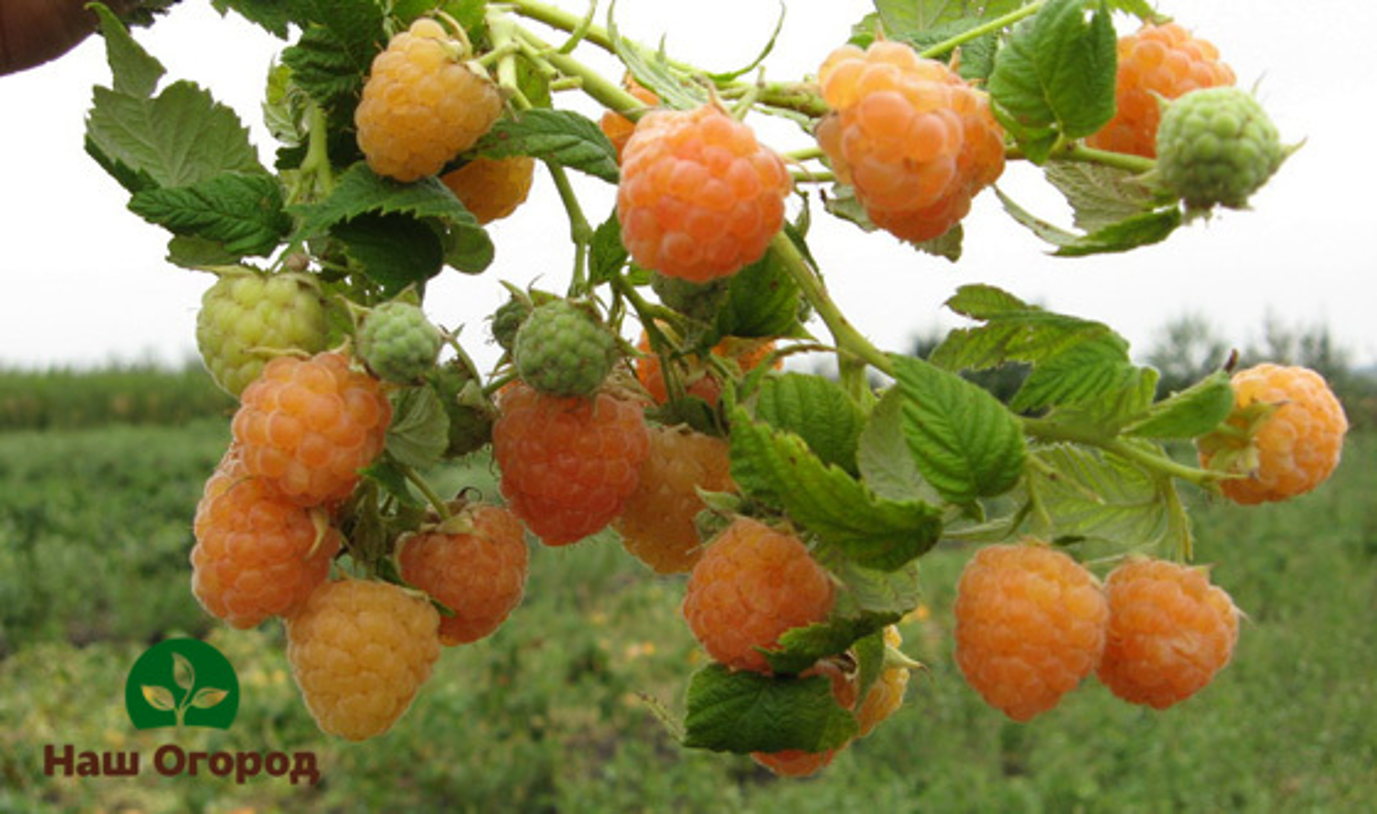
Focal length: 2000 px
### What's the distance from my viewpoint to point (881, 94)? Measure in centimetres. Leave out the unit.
25.6

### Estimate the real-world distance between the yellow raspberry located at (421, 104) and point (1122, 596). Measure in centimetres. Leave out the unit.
12.3

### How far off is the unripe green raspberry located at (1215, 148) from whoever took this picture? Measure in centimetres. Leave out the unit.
25.0

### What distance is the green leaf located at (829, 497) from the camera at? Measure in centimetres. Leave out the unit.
26.3

